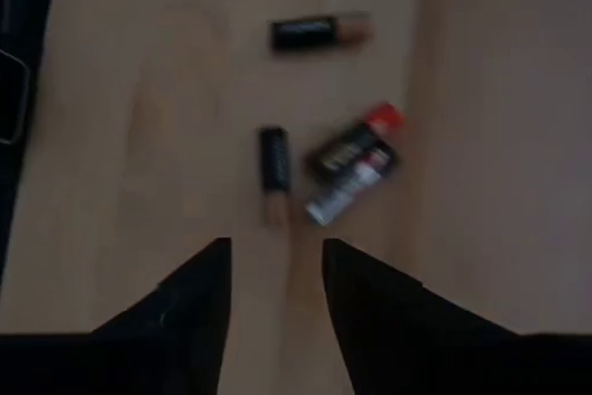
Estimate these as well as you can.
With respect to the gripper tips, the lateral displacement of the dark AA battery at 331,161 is 1.2 in to the right.
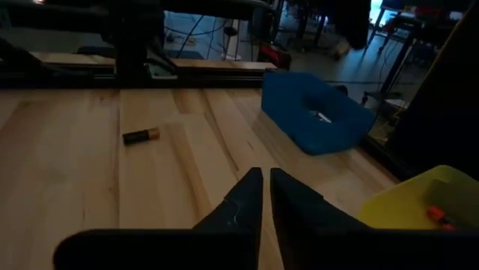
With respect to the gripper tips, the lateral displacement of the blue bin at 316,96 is 5.6 in to the right.
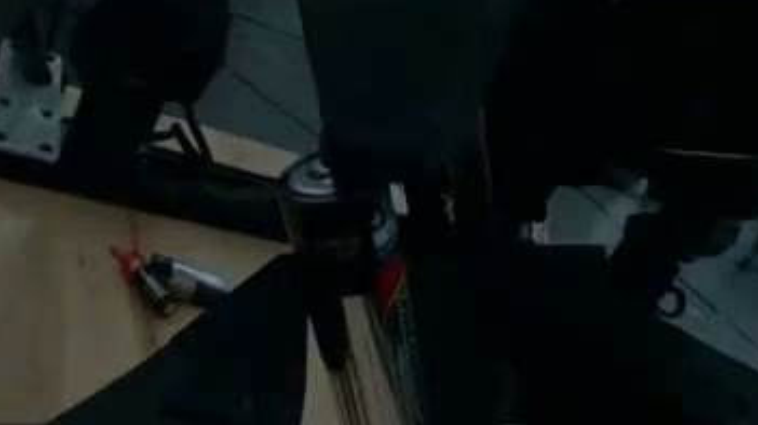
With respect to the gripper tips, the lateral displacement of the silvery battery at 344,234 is 0.4 in to the left.
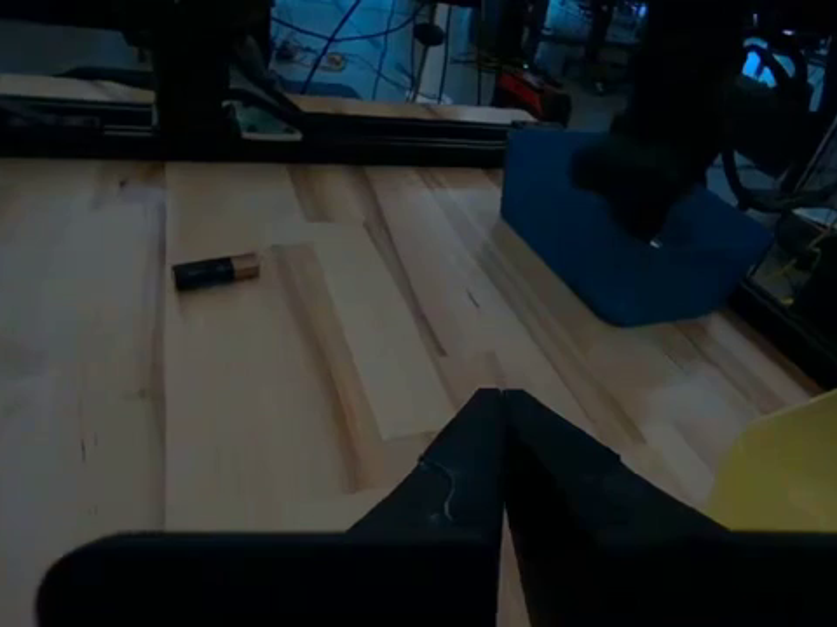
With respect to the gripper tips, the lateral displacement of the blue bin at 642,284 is 4.6 in to the right.
